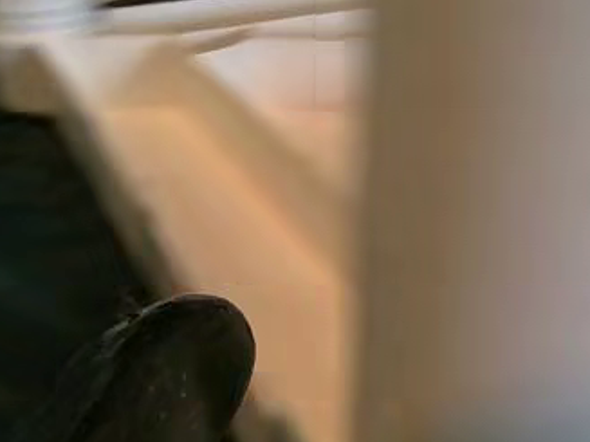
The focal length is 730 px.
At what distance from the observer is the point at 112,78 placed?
1.017 ft

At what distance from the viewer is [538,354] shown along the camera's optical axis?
6.1 centimetres

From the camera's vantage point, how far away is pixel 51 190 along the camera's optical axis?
0.924ft

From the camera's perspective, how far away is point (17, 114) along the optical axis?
0.340 metres

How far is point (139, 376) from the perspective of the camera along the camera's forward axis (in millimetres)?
75

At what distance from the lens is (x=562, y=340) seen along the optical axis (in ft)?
0.197

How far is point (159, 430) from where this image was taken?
7.7cm

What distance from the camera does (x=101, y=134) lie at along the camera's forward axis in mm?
276

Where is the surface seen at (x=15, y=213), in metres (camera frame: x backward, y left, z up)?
(-0.269, 0.095, 0.002)

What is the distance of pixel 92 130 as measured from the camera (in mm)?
282
